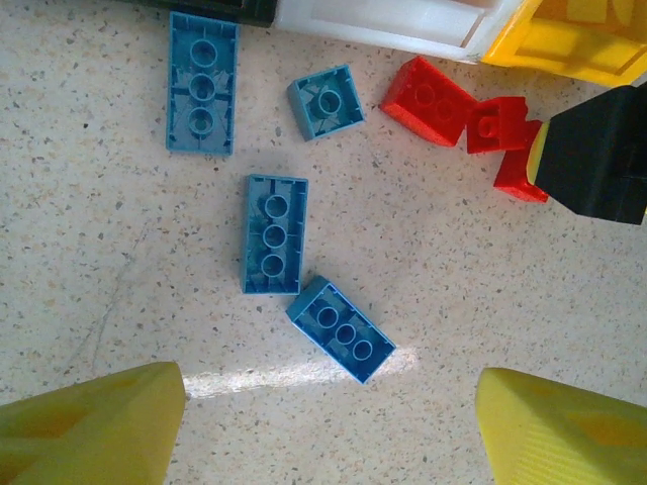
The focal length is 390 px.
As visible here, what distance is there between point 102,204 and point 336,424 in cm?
19.9

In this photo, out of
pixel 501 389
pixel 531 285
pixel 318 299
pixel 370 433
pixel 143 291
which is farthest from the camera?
pixel 531 285

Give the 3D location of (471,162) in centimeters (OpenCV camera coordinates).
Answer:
(10.1, -5.5, 26.8)

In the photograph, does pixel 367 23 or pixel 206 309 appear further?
pixel 206 309

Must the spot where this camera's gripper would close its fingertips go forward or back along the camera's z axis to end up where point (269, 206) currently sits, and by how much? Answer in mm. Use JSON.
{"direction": "forward", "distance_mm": 122}

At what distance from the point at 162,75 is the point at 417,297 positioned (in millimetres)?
205

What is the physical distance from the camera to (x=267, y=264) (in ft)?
0.723

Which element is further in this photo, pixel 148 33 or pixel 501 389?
pixel 148 33

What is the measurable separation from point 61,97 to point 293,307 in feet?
0.531

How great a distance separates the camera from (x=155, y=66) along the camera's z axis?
0.665 feet

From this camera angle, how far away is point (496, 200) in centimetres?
27.9

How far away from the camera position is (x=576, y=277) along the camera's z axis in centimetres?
31.3

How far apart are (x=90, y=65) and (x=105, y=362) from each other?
0.156 m

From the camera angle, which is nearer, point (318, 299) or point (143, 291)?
point (143, 291)

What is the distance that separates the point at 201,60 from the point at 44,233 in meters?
0.118

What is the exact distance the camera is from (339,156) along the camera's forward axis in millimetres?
239

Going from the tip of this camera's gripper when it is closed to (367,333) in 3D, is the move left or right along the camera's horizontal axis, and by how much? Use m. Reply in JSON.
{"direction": "right", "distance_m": 0.026}

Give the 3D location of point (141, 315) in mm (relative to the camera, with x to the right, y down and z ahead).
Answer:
(-102, 41, 218)

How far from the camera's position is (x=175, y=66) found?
18.7 cm

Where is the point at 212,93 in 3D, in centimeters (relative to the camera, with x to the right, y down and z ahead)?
(-5.4, -7.3, 19.2)

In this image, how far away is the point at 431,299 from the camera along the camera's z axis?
274 millimetres

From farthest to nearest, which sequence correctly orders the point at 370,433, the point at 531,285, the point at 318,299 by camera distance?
the point at 531,285 → the point at 370,433 → the point at 318,299

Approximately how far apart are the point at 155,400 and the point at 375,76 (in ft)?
0.715

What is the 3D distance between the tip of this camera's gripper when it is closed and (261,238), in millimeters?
134

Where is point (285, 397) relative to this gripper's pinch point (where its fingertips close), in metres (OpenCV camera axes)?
(-0.026, 0.065, 0.158)

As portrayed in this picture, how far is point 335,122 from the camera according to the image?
8.89 inches

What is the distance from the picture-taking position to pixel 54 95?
0.191 metres
